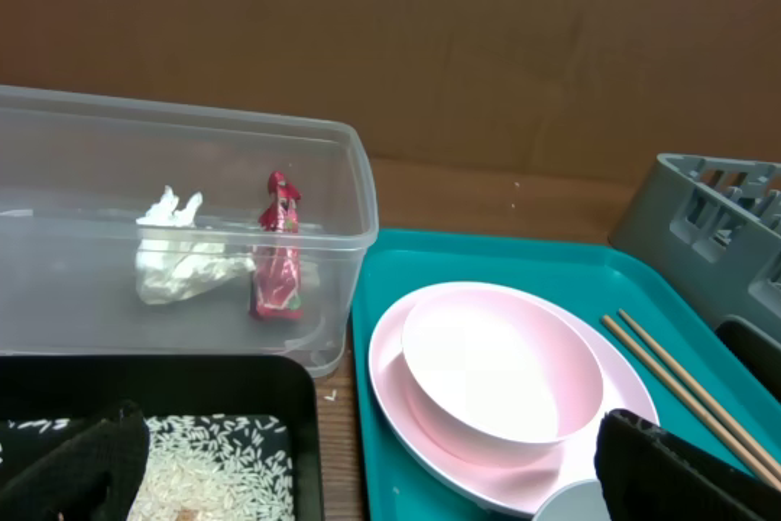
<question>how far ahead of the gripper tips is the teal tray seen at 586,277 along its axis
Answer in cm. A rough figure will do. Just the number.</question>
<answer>33</answer>
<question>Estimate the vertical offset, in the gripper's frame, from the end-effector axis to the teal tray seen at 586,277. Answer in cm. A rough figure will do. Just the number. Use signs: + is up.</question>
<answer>-14</answer>
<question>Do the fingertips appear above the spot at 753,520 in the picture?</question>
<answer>yes</answer>
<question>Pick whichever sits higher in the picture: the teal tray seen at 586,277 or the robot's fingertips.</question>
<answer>the teal tray seen at 586,277</answer>
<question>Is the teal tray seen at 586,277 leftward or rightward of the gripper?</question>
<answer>right</answer>
